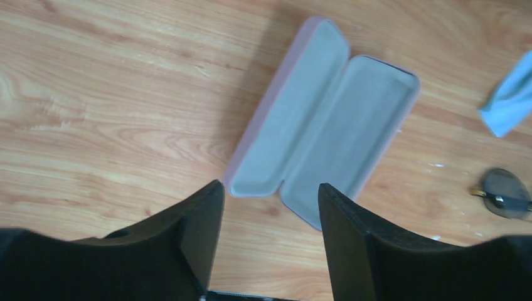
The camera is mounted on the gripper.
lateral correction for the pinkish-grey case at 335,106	Right
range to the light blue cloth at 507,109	30 centimeters
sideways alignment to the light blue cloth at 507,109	Right 26 centimeters
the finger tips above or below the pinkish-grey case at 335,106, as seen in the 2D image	Below
